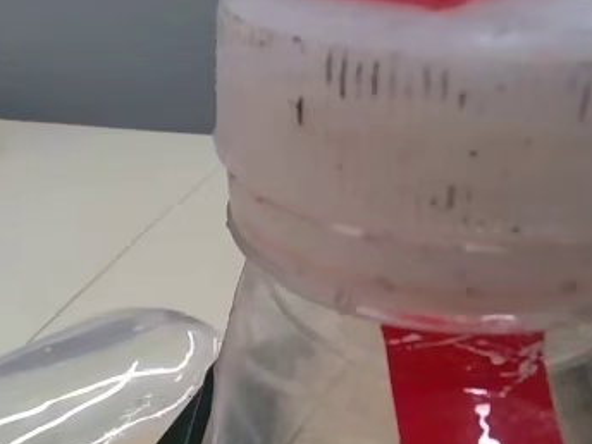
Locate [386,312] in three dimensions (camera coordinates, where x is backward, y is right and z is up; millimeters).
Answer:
(-58, 8, -8)

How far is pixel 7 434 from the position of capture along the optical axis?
21.5cm

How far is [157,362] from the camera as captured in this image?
0.759ft

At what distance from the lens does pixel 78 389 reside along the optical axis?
0.224m

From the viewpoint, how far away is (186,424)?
7.1 centimetres

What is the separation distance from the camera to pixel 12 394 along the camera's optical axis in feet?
0.724

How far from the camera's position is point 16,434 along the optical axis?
216mm

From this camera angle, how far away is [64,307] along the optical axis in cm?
38.4

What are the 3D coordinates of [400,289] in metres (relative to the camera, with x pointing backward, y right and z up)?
(-0.057, 0.009, -0.006)

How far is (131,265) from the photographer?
42.5cm

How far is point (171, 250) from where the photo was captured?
44.2 cm
